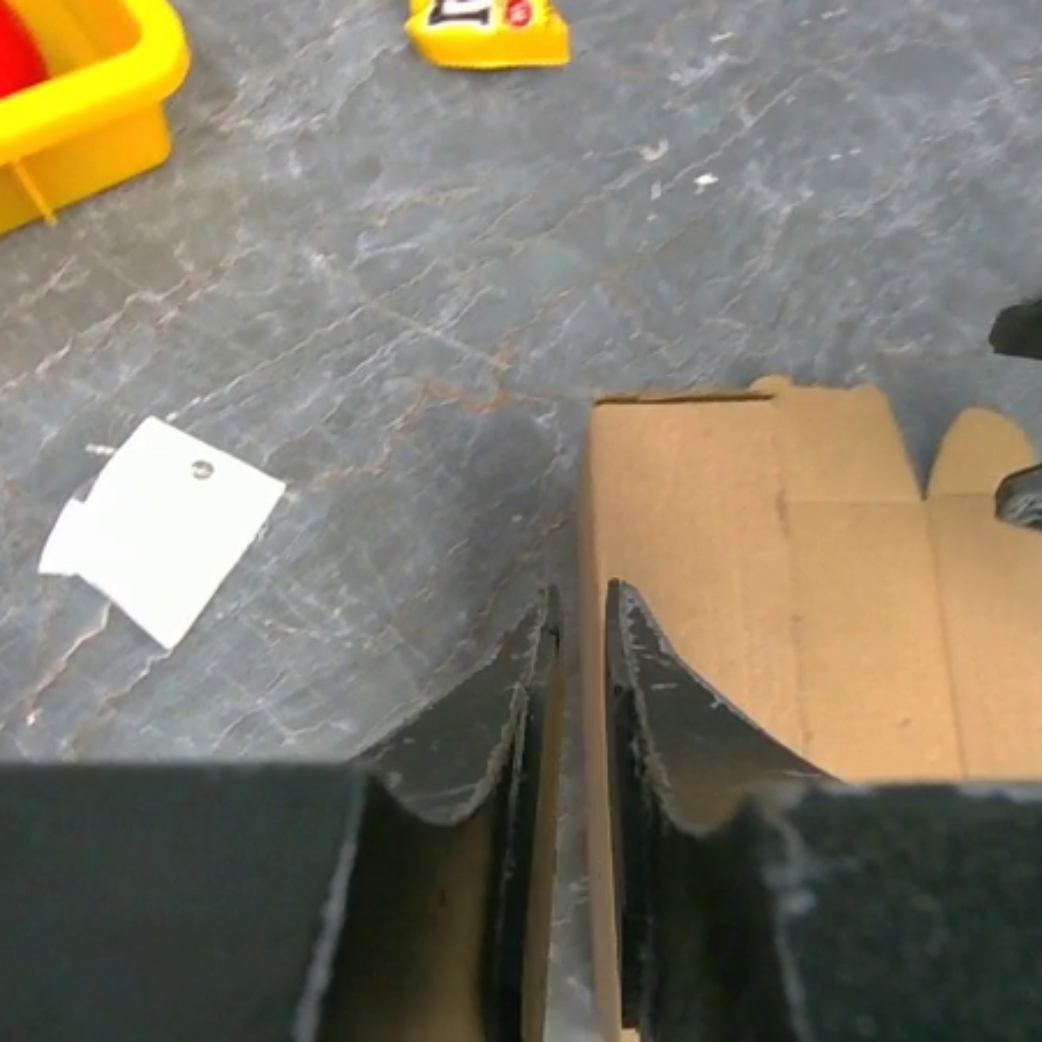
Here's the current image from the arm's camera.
Which half of the frame is the better place to drop a tool that must not touch the part of the cardboard at column 890, row 627, left or right?
left
If you guide a person facing the camera toward the cardboard at column 890, row 627 by clock directions, with 12 straight ahead, is it closer to 3 o'clock or 9 o'clock?
9 o'clock
